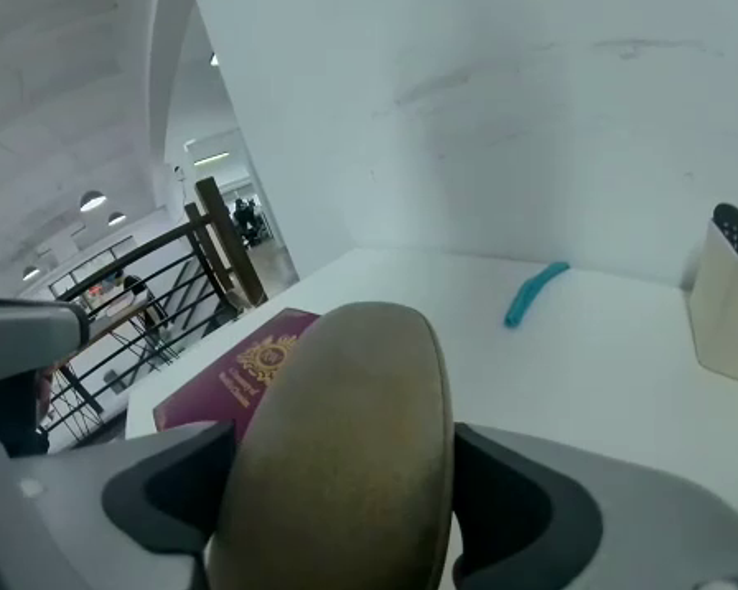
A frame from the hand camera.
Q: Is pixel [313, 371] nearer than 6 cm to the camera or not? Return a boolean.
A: false
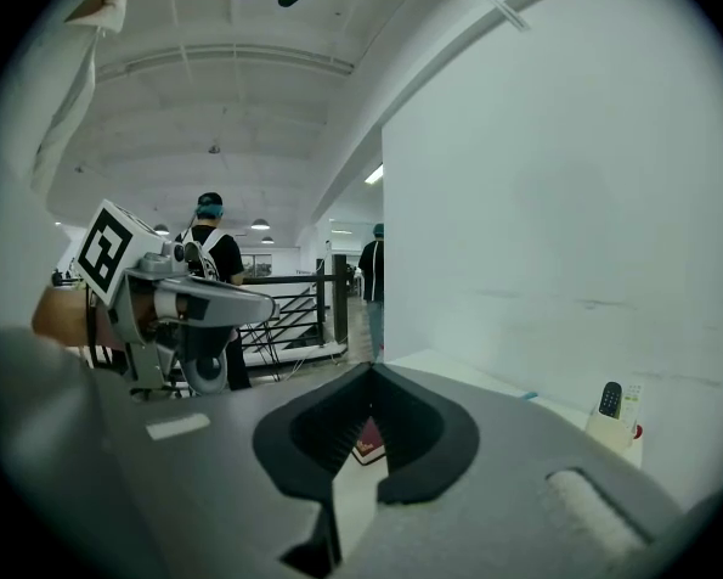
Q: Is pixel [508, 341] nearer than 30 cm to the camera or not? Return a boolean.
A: false
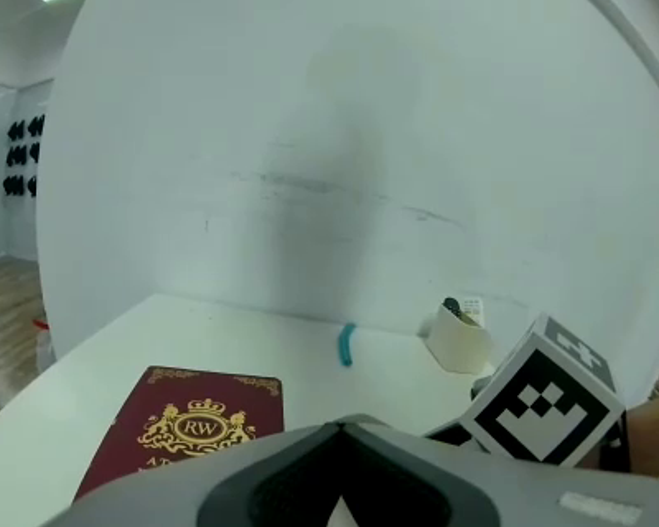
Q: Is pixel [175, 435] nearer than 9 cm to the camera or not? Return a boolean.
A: false
